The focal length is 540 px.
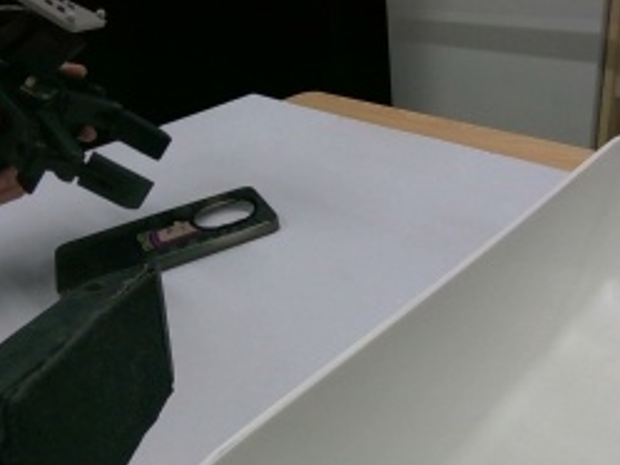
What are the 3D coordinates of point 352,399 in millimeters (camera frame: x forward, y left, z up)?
(168, -14, -52)

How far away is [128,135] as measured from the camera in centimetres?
44.1

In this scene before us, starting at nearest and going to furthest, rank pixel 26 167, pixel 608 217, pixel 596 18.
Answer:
1. pixel 608 217
2. pixel 26 167
3. pixel 596 18

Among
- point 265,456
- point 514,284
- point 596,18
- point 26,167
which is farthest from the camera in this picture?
point 596,18

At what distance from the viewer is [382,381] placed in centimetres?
17.5

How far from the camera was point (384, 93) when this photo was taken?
1756mm

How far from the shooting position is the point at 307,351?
1.003 ft

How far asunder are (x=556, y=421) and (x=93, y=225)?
406 mm

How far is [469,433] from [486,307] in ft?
0.196

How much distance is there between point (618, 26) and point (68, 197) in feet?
4.438

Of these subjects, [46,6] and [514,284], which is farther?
[46,6]

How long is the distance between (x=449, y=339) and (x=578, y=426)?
0.281 ft

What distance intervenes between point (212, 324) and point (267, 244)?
0.092m

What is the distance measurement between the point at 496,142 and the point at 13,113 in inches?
16.80

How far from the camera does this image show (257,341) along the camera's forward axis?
1.059ft

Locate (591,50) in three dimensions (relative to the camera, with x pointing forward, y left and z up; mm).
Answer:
(1359, -747, 485)

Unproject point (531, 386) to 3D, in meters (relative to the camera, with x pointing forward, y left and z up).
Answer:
(0.248, -0.107, -0.075)

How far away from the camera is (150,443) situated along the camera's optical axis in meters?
0.270

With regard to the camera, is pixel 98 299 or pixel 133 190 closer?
pixel 98 299

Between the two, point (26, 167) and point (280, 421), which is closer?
point (280, 421)

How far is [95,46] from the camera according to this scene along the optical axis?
113.3 cm

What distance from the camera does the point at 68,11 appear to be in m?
0.358

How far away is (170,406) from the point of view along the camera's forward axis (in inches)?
11.38
